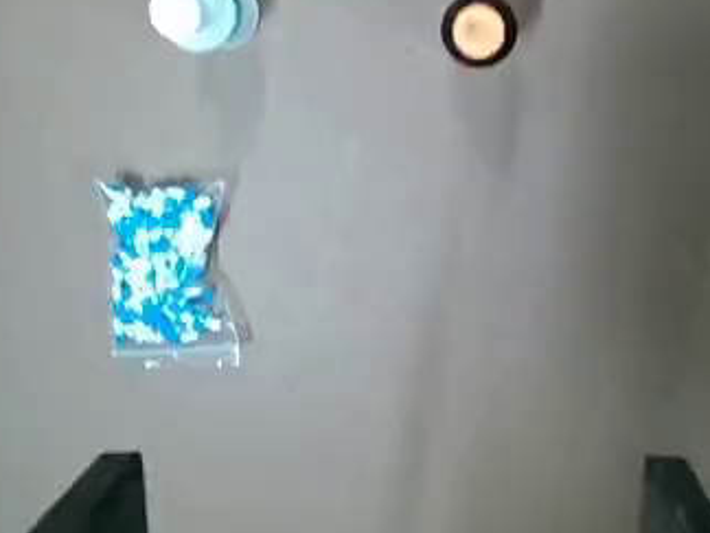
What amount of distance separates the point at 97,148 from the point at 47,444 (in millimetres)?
233

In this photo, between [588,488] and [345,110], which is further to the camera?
[588,488]

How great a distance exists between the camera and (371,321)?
612 millimetres

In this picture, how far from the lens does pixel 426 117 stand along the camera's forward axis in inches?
22.28

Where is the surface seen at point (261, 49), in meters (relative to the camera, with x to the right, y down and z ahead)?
(-0.062, -0.146, 0.570)

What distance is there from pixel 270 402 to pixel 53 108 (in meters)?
0.258

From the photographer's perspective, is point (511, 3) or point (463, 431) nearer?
point (511, 3)

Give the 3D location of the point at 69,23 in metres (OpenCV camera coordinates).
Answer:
(-0.193, -0.166, 0.586)

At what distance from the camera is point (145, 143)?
0.602m

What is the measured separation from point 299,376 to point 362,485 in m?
0.097

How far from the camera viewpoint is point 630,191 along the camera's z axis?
558 millimetres

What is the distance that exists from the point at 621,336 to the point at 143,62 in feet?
1.246

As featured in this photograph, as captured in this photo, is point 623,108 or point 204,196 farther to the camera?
point 204,196

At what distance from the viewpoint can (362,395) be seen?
0.629 meters

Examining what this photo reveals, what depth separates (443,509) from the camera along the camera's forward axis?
644 mm

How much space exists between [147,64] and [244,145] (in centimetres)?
8.5

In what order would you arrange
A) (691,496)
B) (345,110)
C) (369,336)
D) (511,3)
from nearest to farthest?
(691,496) → (511,3) → (345,110) → (369,336)

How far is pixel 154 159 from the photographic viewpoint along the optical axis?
0.604 m

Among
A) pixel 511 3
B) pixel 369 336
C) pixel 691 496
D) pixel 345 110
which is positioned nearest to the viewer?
pixel 691 496

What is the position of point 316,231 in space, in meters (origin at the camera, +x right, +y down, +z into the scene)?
(-0.025, -0.025, 0.600)

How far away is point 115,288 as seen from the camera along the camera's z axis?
0.633 metres

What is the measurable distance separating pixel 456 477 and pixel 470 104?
0.273 metres

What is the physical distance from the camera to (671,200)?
555mm
